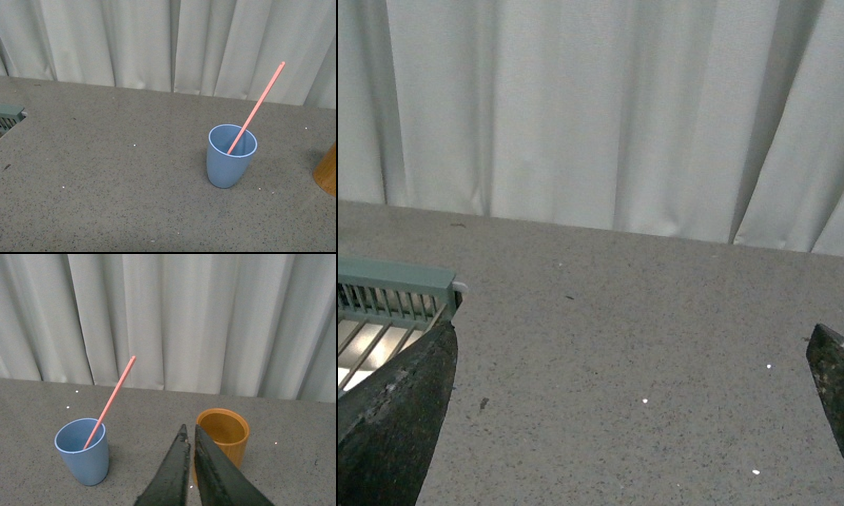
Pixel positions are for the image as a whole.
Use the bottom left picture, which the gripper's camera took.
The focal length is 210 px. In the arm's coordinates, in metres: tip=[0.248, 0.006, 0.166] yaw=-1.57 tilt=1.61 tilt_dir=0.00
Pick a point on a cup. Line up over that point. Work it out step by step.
Cup: pixel (83, 459)
Where the gripper would land: (184, 429)
Gap right in the image ≈ -0.147 m
Gap up in the image ≈ 0.152 m (measured parallel to the ground, though from here the point appears below the landing spot)
Image right, in the arm's axes = (cos(yaw), sin(yaw)) = (cos(-1.57), sin(-1.57)) = (0.001, -1.000)
Image up, in the arm's axes = (-sin(yaw), cos(yaw)) = (1.000, 0.001)
Move = gap right × image right + gap up × image up = -0.147 × (0.001, -1.000) + 0.152 × (1.000, 0.001) = (0.152, 0.147) m
Target = tip + move = (0.248, 0.006) + (0.152, 0.147) = (0.400, 0.153) m
Distance to move = √(0.152² + 0.147²) = 0.211 m
Lined up before the move (within 0.02 m)? 0.211 ≥ 0.02, so no
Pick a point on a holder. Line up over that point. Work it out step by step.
Holder: pixel (223, 435)
Where the gripper would land: (184, 429)
Gap right in the image ≈ 0.084 m
Gap up in the image ≈ 0.209 m (measured parallel to the ground, though from here the point appears below the landing spot)
Image right, in the arm's axes = (cos(yaw), sin(yaw)) = (cos(-1.57), sin(-1.57)) = (0.001, -1.000)
Image up, in the arm's axes = (-sin(yaw), cos(yaw)) = (1.000, 0.001)
Move = gap right × image right + gap up × image up = 0.084 × (0.001, -1.000) + 0.209 × (1.000, 0.001) = (0.209, -0.084) m
Target = tip + move = (0.248, 0.006) + (0.209, -0.084) = (0.457, -0.078) m
Distance to move = √(0.209² + (-0.084)²) = 0.225 m
Lined up before the move (within 0.02 m)? 0.225 ≥ 0.02, so no
